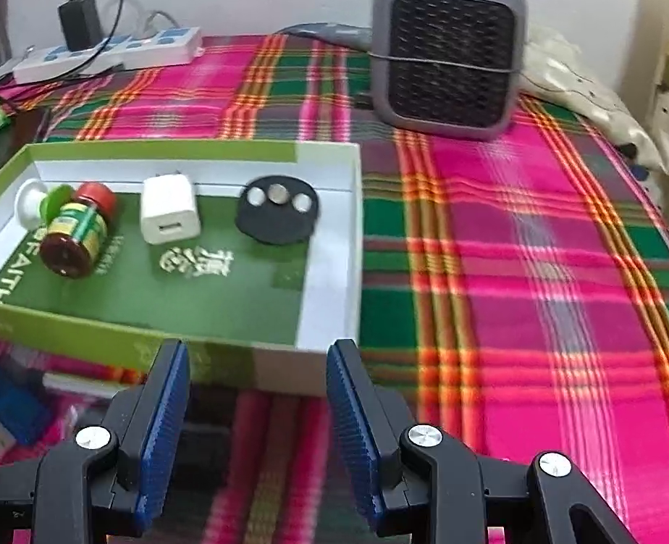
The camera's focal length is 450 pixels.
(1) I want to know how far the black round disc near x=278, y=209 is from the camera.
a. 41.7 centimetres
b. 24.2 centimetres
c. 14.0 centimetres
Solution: b. 24.2 centimetres
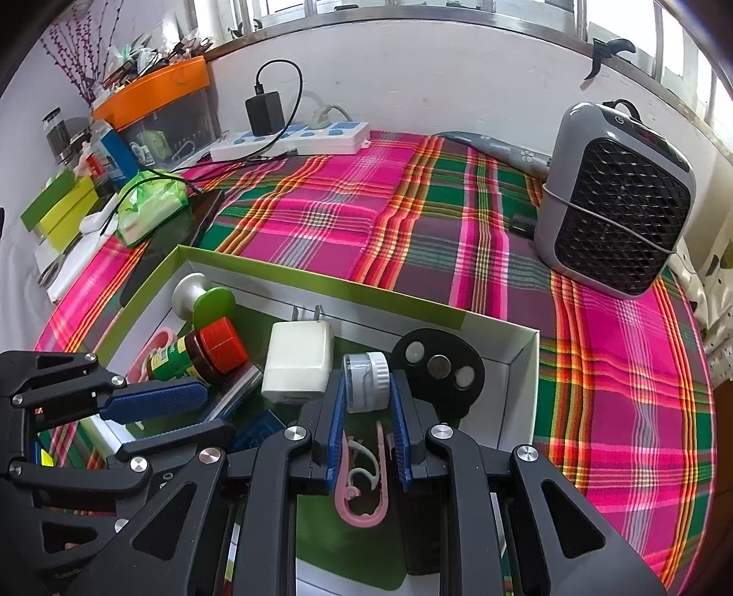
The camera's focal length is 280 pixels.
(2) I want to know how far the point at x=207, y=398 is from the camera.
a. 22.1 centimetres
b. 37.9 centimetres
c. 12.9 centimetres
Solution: c. 12.9 centimetres
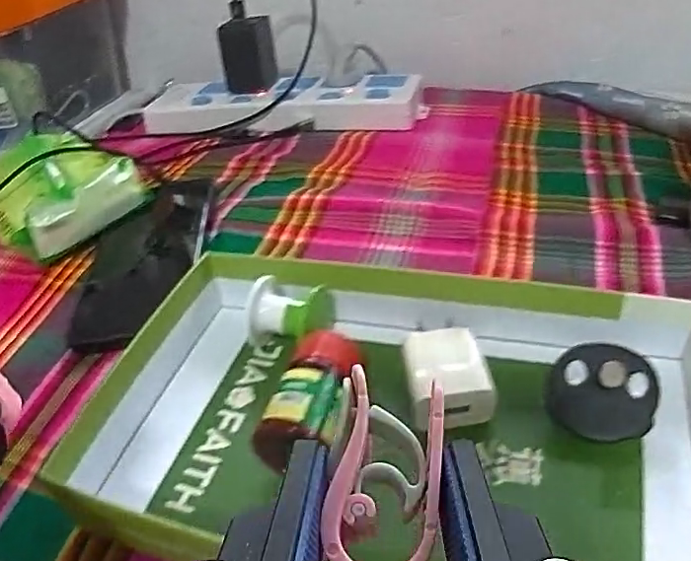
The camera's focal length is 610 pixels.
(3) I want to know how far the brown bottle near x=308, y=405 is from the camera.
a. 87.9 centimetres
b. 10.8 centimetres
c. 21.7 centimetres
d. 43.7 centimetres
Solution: c. 21.7 centimetres
